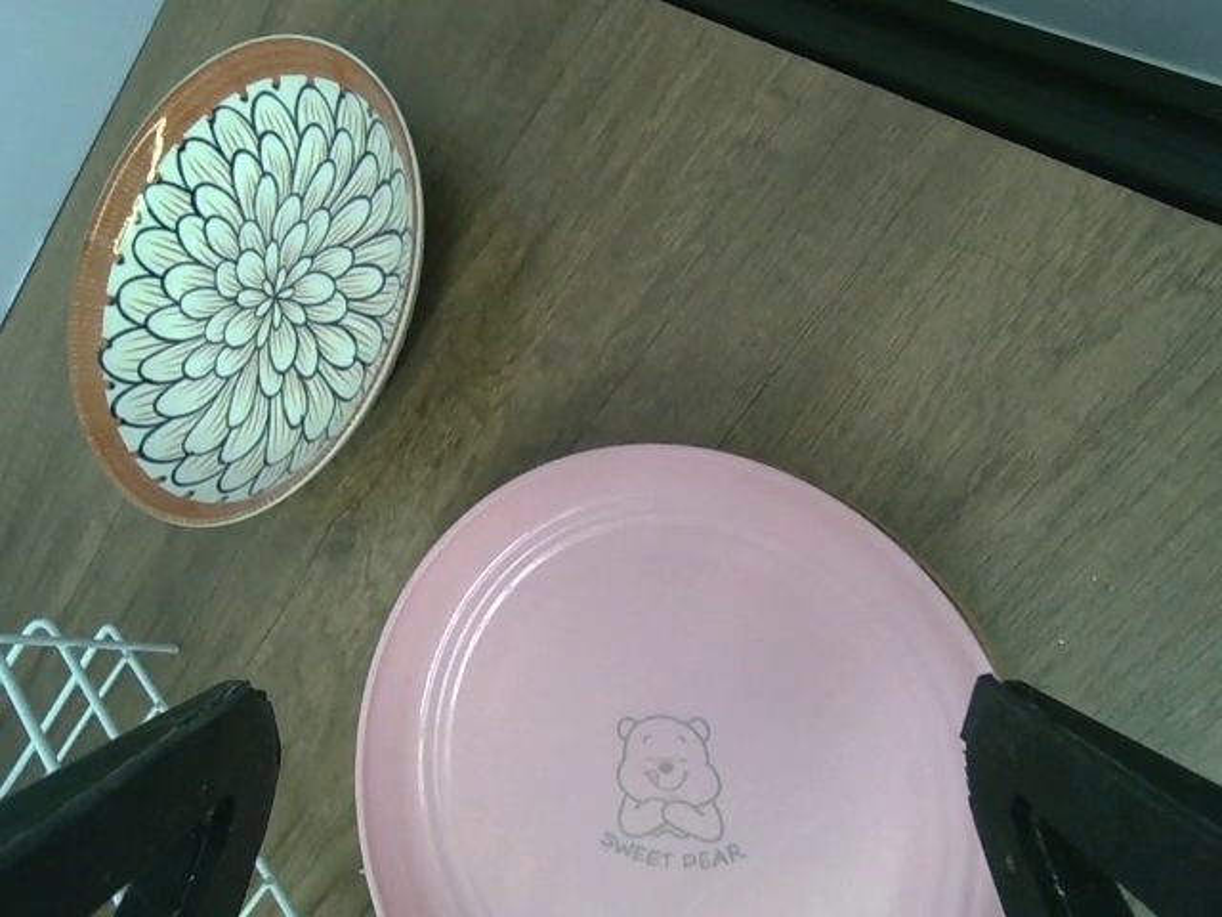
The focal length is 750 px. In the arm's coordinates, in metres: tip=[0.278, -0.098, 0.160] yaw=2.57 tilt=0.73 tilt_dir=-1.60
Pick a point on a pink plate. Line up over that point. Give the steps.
Pink plate: pixel (688, 650)
Going straight down, the gripper lands at: (810, 653)
Offset right in the image ≈ -0.037 m
Offset up in the image ≈ 0.000 m
Image right, in the arm's axes = (cos(yaw), sin(yaw)) = (cos(2.57), sin(2.57)) = (-0.841, 0.541)
Image up, in the arm's axes = (-sin(yaw), cos(yaw)) = (-0.541, -0.841)
Move = offset right × image right + offset up × image up = -0.037 × (-0.841, 0.541) + 0.000 × (-0.541, -0.841) = (0.031, -0.020) m
Goal = tip + move = (0.278, -0.098) + (0.031, -0.020) = (0.309, -0.118) m
Distance to move = √(0.031² + (-0.020)²) = 0.037 m
Lined up to begin with (within 0.02 m)? 0.037 ≥ 0.02, so no
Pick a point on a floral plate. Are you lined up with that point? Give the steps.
Floral plate: pixel (249, 277)
Going straight down, the gripper lands at: (810, 653)
Offset right in the image ≈ -0.247 m
Offset up in the image ≈ 0.158 m
Image right, in the arm's axes = (cos(yaw), sin(yaw)) = (cos(2.57), sin(2.57)) = (-0.841, 0.541)
Image up, in the arm's axes = (-sin(yaw), cos(yaw)) = (-0.541, -0.841)
Move = offset right × image right + offset up × image up = -0.247 × (-0.841, 0.541) + 0.158 × (-0.541, -0.841) = (0.122, -0.267) m
Goal = tip + move = (0.278, -0.098) + (0.122, -0.267) = (0.400, -0.365) m
Distance to move = √(0.122² + (-0.267)²) = 0.294 m
Lined up (within 0.02 m)? 0.294 ≥ 0.02, so no
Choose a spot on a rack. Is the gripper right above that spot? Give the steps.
Rack: pixel (77, 669)
Going straight down, the gripper lands at: (810, 653)
Offset right in the image ≈ -0.281 m
Offset up in the image ≈ -0.016 m
Image right, in the arm's axes = (cos(yaw), sin(yaw)) = (cos(2.57), sin(2.57)) = (-0.841, 0.541)
Image up, in the arm's axes = (-sin(yaw), cos(yaw)) = (-0.541, -0.841)
Move = offset right × image right + offset up × image up = -0.281 × (-0.841, 0.541) + (-0.016) × (-0.541, -0.841) = (0.245, -0.139) m
Goal = tip + move = (0.278, -0.098) + (0.245, -0.139) = (0.523, -0.237) m
Distance to move = √(0.245² + (-0.139)²) = 0.282 m
Lined up (within 0.02 m)? 0.282 ≥ 0.02, so no
